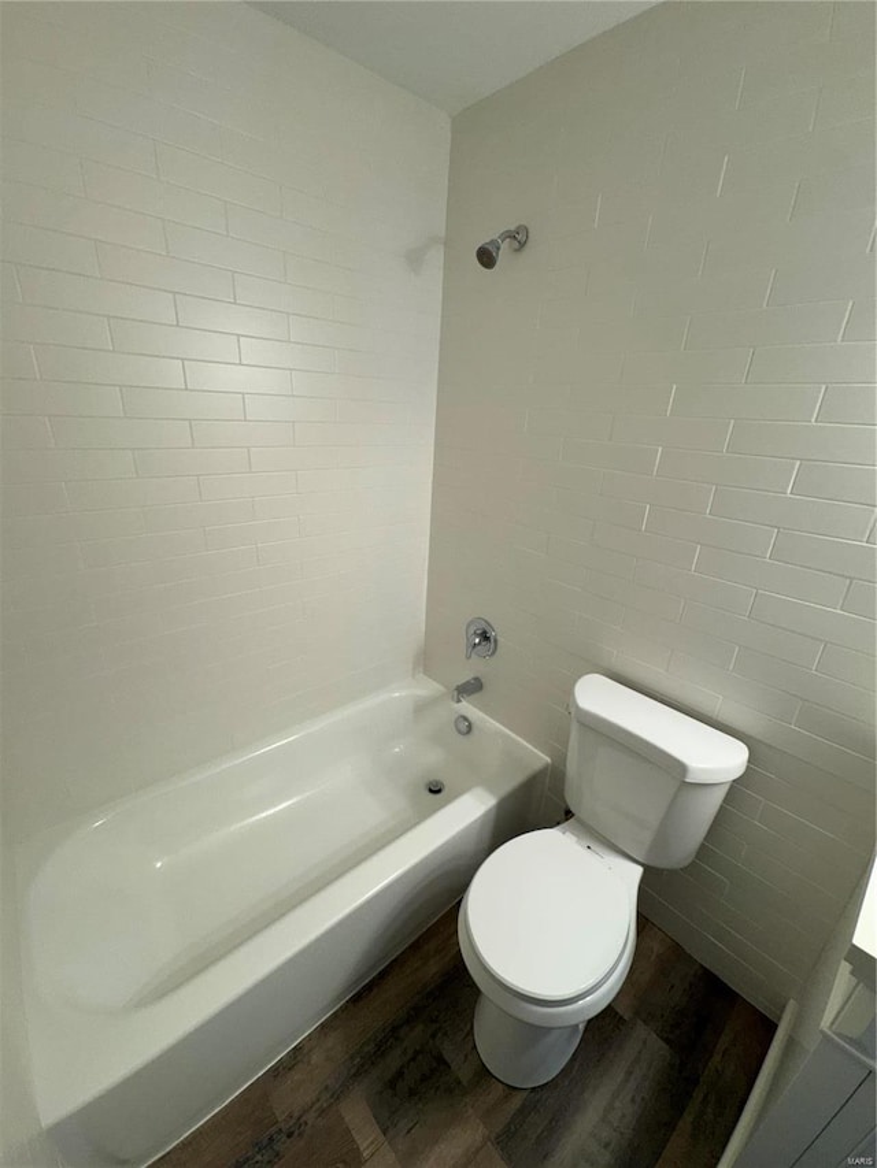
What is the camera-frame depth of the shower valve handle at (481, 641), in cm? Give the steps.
Opposite edges: (481, 617), (481, 659)
True size across the view ≈ 15.4 cm
Size in the image = 659 - 617 = 42 px
Focal length ≈ 460 px
Distance from the camera = focal length · true size / size in the image = 460 · 15.4 / 42 = 168.7 cm
